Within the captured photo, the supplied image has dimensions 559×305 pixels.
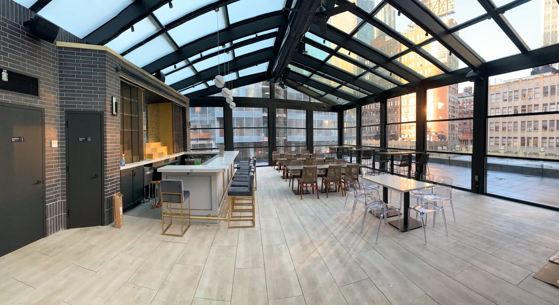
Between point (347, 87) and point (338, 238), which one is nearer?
point (338, 238)

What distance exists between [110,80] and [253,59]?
4.86m

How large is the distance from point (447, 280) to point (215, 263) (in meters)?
2.64

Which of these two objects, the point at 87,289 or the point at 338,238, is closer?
the point at 87,289

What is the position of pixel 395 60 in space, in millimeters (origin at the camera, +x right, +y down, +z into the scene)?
(3517, -2796, 6758)

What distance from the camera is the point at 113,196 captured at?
3959mm

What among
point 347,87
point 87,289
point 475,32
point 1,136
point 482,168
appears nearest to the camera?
point 87,289

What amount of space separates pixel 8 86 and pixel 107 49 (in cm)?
144

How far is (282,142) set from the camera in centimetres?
1144

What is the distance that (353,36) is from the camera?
6.13m

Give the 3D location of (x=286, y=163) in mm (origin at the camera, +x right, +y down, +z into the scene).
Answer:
(230, 349, 7098)

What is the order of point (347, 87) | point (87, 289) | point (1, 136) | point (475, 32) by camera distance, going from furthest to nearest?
1. point (347, 87)
2. point (475, 32)
3. point (1, 136)
4. point (87, 289)

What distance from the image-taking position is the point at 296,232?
3711 millimetres

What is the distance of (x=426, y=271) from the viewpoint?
2584mm

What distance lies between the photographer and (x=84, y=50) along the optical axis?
12.4 feet

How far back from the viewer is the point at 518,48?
15.8ft

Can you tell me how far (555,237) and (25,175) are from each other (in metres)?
7.90

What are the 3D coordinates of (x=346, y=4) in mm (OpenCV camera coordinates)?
(1091, -2389, 3604)

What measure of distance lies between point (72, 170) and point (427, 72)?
357 inches

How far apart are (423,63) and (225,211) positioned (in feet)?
22.7

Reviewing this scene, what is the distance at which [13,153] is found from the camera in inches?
120

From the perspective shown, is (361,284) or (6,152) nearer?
(361,284)

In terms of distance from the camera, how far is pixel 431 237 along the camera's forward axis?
3.47m
